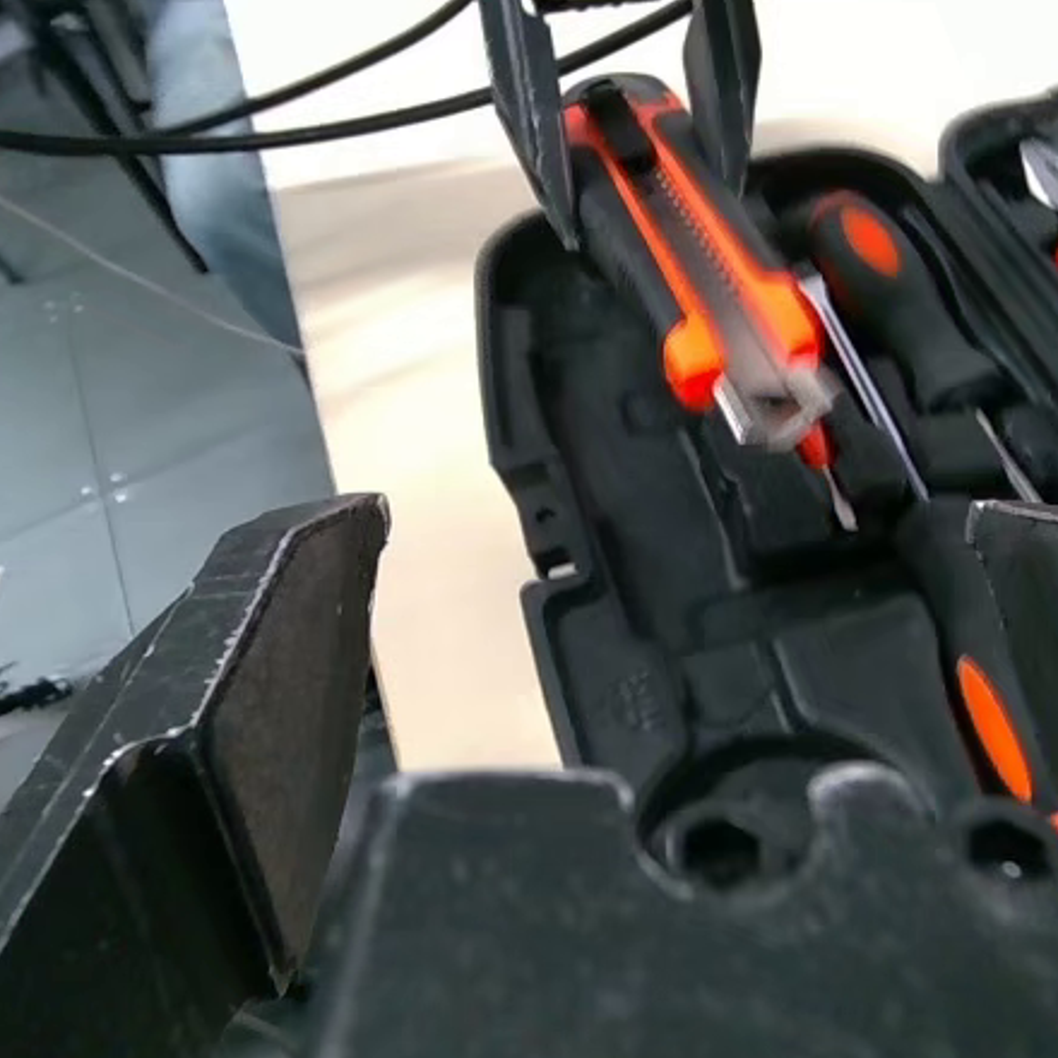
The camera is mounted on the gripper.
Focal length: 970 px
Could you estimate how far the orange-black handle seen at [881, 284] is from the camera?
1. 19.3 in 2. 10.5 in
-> 2. 10.5 in
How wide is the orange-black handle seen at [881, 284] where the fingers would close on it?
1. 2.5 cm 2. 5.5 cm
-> 1. 2.5 cm
